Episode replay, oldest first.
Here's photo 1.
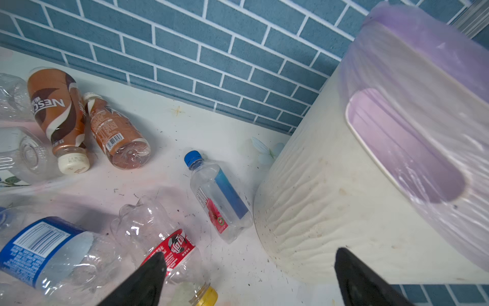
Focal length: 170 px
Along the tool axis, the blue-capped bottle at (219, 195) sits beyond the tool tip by 0.16 metres.
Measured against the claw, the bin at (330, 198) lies right.
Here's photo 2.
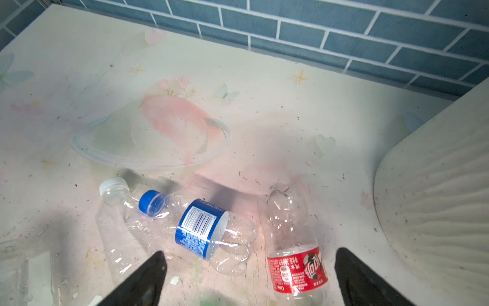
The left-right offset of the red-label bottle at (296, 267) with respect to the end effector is 0.05 metres to the right.
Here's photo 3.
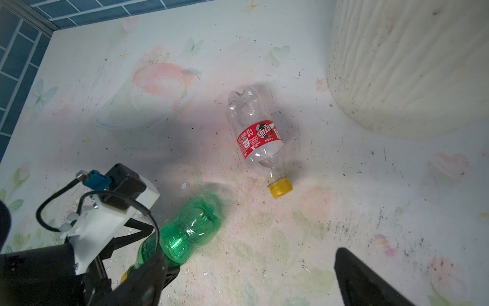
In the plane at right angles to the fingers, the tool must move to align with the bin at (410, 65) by 0.13 metres to the right and 0.09 metres up.
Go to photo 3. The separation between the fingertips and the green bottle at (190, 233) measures 0.16 metres.
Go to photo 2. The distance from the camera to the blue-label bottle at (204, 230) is 0.19 metres.
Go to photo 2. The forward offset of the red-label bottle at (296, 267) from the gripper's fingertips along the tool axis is 0.05 metres.
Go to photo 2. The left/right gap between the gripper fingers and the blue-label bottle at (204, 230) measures 0.05 metres to the left.
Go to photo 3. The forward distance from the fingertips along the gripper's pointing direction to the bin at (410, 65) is 0.10 metres.
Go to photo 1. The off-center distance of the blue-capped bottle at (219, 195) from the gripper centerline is 0.04 metres to the left.
